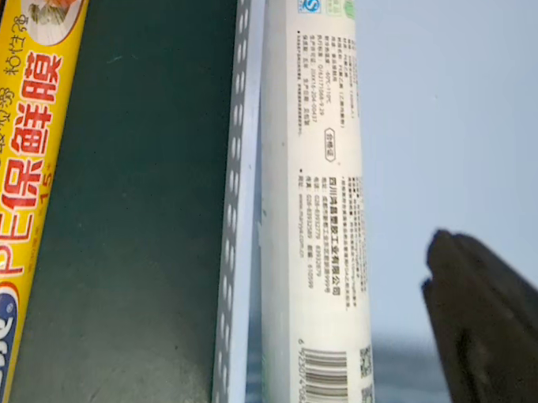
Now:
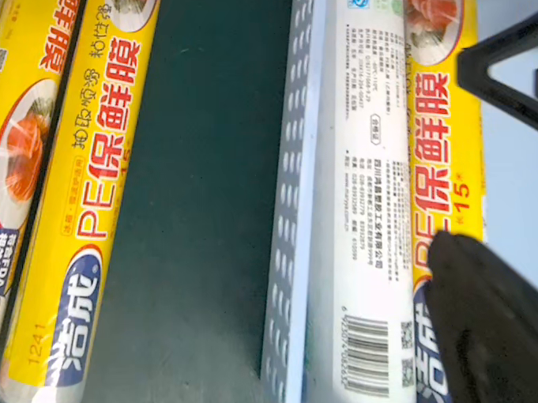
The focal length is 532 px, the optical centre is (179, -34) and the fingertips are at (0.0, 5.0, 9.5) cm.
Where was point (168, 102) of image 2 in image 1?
[94, 119]
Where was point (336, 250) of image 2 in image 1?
[291, 278]
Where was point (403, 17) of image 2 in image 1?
[355, 19]
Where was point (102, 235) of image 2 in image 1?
[17, 271]
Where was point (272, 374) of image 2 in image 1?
out of view
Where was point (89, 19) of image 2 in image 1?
[5, 31]
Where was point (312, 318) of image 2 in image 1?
[261, 349]
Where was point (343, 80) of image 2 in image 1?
[294, 93]
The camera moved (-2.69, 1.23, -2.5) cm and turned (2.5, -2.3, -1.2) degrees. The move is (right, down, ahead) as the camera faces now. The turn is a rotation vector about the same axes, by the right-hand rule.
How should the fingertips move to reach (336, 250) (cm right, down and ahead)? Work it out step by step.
In image 1: (291, 278)
Lens distortion: small
Without the rotation = (291, 278) rotated by (-2.5, 2.3, 1.2) degrees = (310, 316)
Shift in y = 316 - 250 = 66 px
Pixels from centre = 316 - (-34) = 350 px
Depth = (focal length * move down - pixels from centre * move ahead) / shift = (532 * 1.23 - 350 * (-2.5)) / 66 = (654.36 - (-875)) / 66 = 1529.36 / 66 = 23.2 cm
Right of the camera ~ 6.9 cm
Down from the camera ~ 11.6 cm
From the fingertips = (right, down, depth) - fingertips = (6.9, 11.6, 23.2) - (0.0, 5.0, 9.5) = (6.9, 6.6, 13.7) cm
Is that point where the fingertips would close? no
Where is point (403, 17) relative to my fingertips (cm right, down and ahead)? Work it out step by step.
In image 1: (355, 19)
Lens distortion: small
Without the rotation = (355, 19) rotated by (-2.5, 2.3, 1.2) degrees = (379, 47)
Shift in y = 47 - 17 = 30 px
Pixels from centre = 47 - (-34) = 81 px
Depth = (focal length * move down - pixels from centre * move ahead) / shift = (532 * 1.23 - 81 * (-2.5)) / 30 = (654.36 - (-202.5)) / 30 = 856.86 / 30 = 28.6 cm
Right of the camera = (x - centre x) * depth / focal length = (403 - 179) * 28.6 / 532 = 12.0 cm
Down from the camera = (y - centre y) * depth / focal length = (17 - (-34)) * 28.6 / 532 = 2.7 cm
From the fingertips = (right, down, depth) - fingertips = (12.0, 2.7, 28.6) - (0.0, 5.0, 9.5) = (12.0, -2.3, 19.1) cm
Is that point where the fingertips would close? no
